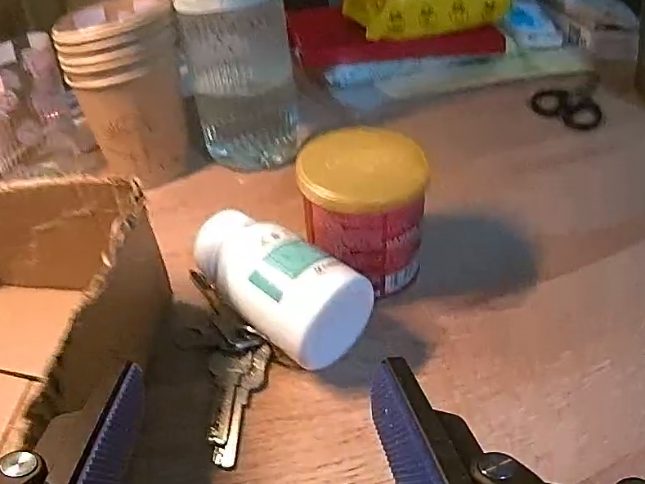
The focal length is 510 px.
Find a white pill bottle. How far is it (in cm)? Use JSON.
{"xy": [297, 295], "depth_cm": 18.2}
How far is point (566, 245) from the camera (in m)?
0.229
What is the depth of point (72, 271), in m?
0.240
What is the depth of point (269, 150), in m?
0.312
